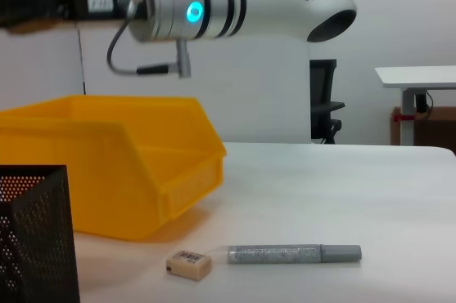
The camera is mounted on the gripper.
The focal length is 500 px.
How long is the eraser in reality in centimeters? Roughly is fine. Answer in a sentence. The longest visible dimension of the eraser is 4cm.
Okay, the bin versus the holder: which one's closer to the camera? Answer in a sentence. Out of the bin and the holder, closest to the camera is the holder.
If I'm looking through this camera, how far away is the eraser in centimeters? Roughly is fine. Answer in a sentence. From the lens, the eraser is about 40cm away.
